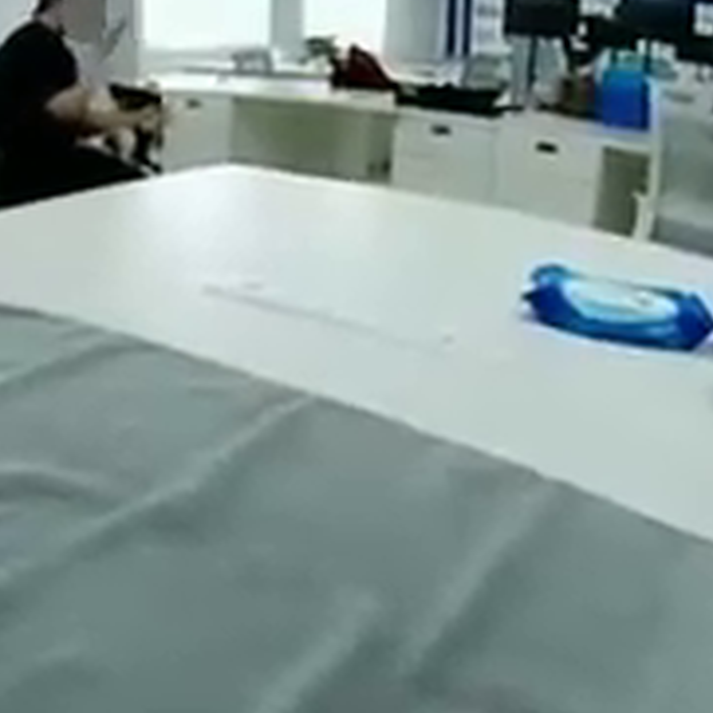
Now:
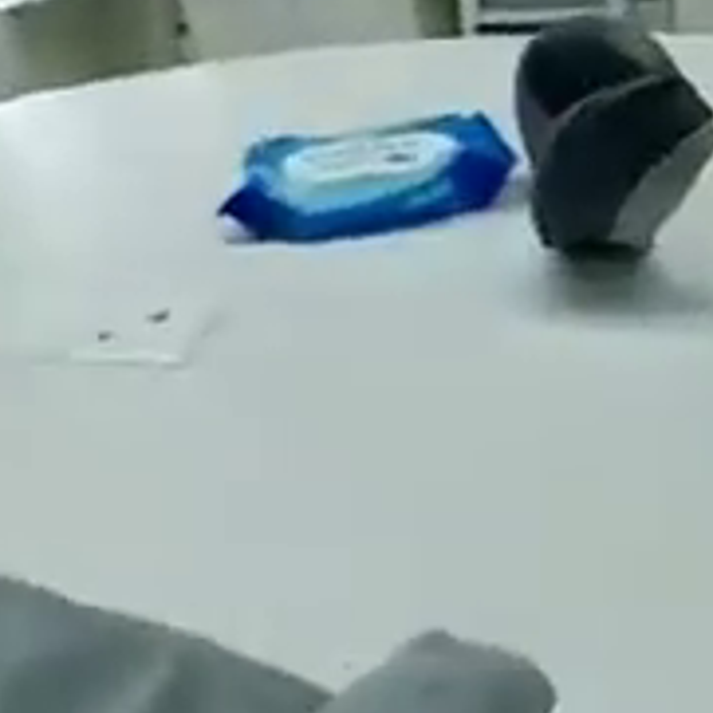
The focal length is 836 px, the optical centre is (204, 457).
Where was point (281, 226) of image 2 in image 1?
[560, 318]
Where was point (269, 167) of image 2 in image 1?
[557, 281]
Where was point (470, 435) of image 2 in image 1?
[691, 445]
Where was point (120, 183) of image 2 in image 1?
[424, 259]
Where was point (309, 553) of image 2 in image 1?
[611, 466]
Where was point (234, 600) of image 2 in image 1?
[573, 474]
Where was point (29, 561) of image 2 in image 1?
[435, 429]
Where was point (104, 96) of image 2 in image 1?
[383, 197]
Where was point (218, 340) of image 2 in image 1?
[532, 364]
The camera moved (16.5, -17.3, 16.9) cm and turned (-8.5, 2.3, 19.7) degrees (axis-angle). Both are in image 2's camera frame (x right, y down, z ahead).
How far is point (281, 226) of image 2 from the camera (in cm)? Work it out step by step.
In image 1: (560, 318)
Lens distortion: too large to triangulate
Depth by eye ≈ 47.7 cm
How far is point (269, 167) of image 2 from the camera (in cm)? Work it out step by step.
In image 1: (557, 281)
Lens distortion: too large to triangulate
Depth by eye ≈ 50.8 cm
